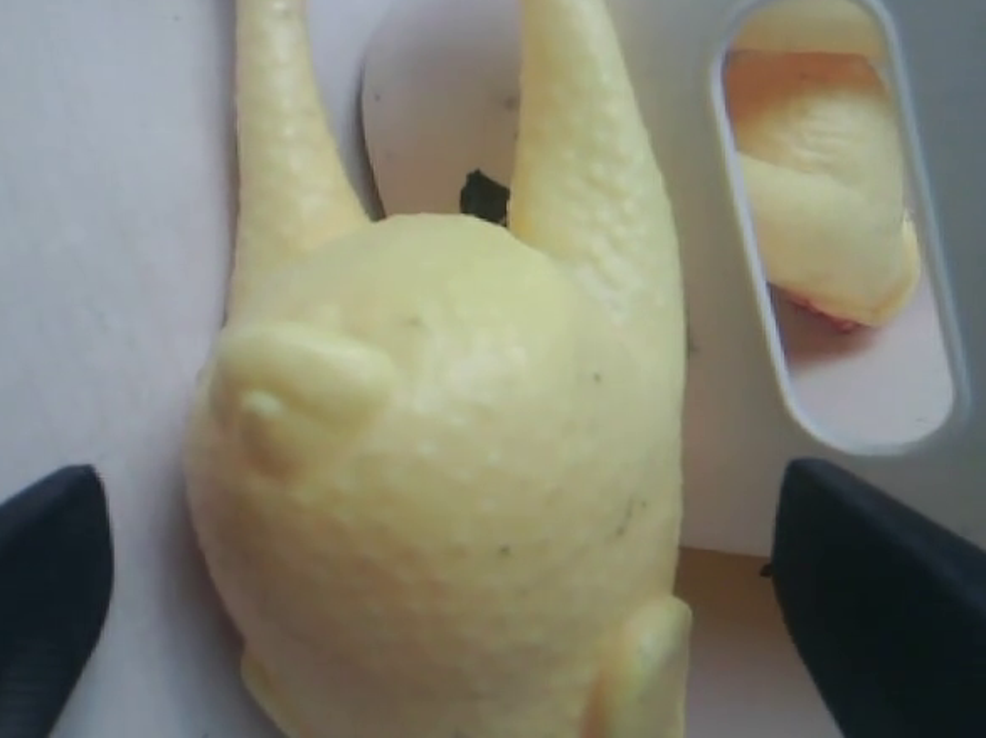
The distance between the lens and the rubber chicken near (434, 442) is 11 centimetres.
